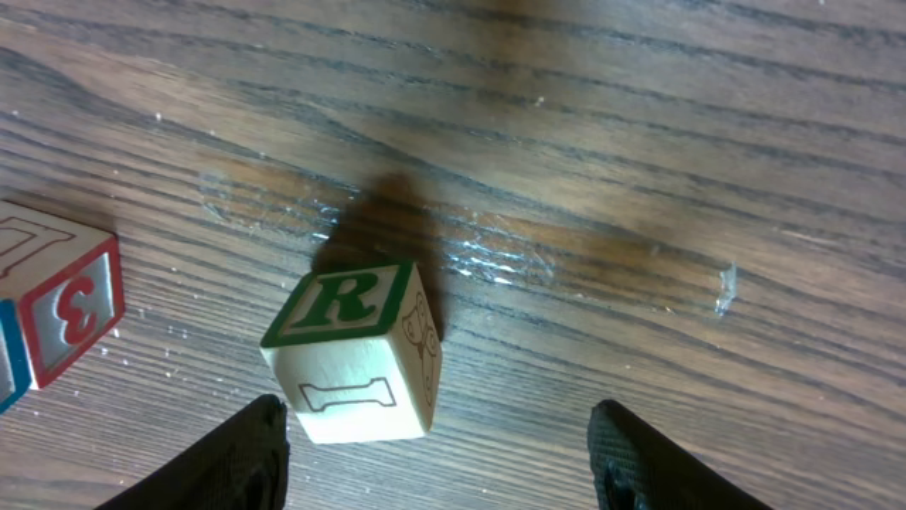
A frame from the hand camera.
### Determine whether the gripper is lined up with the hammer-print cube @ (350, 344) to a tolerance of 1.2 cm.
no

